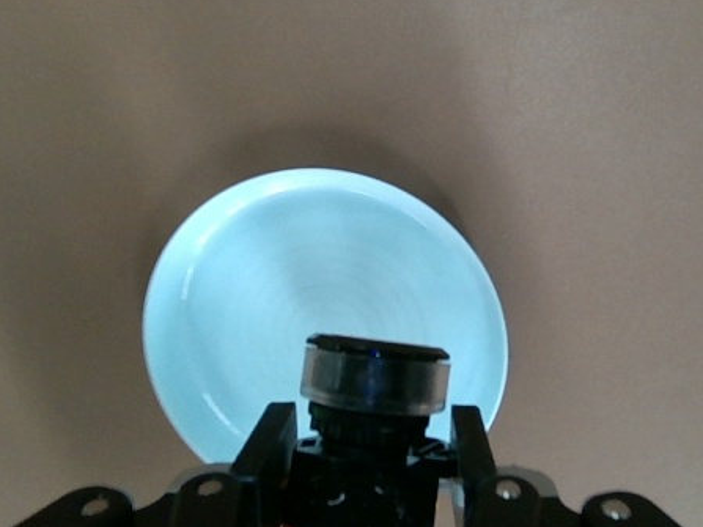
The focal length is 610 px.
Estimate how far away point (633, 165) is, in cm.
28.9
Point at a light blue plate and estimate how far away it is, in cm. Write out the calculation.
Position in the image: (293, 255)
Edge pixels: (143, 331), (491, 283)
Apparent span = √((491 - 143)² + (331 - 283)²) = 351 px
Real span ≈ 17.9 cm
Distance from the camera = focal length · real span / apparent span = 610 · 17.9 / 351 = 31.1 cm
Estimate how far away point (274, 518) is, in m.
0.136
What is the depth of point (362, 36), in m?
0.286
